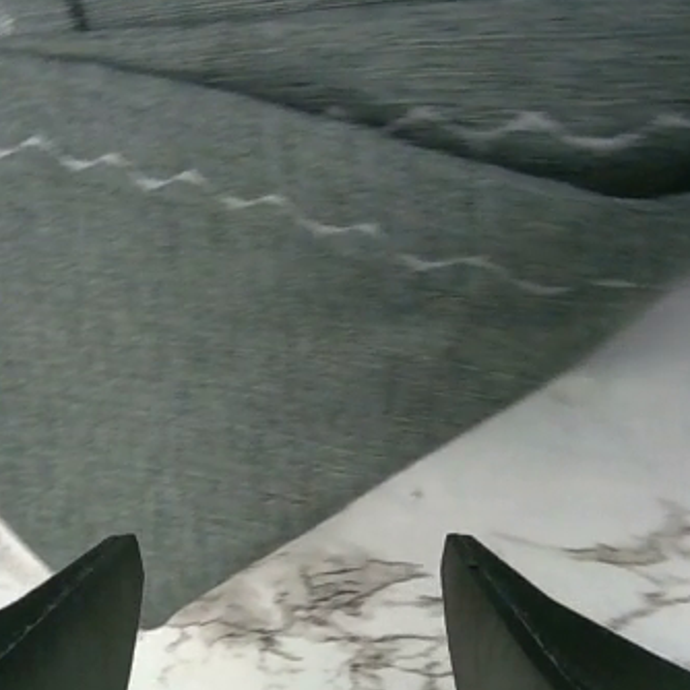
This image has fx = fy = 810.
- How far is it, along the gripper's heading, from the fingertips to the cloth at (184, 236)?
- Approx. 83 millimeters.
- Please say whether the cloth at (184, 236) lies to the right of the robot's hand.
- No.
